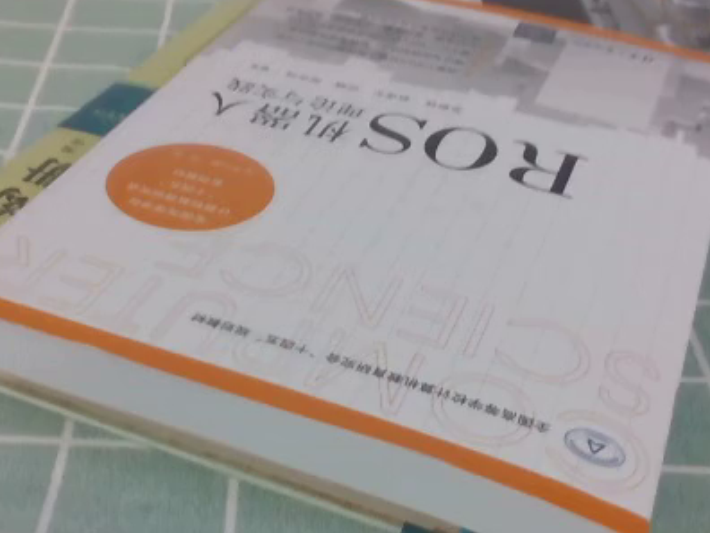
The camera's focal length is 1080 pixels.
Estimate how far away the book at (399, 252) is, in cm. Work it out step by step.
Physical span ~ 19.0 cm
Edges: (67, 172), (689, 323)
Apparent span = sqrt((689 - 67)**2 + (323 - 172)**2) = 640 px
Distance from the camera = focal length * physical span / apparent span = 1080 * 19.0 / 640 = 32.1 cm
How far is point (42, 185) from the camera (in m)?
0.369
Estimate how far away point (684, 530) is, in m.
0.293
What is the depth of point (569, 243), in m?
0.325
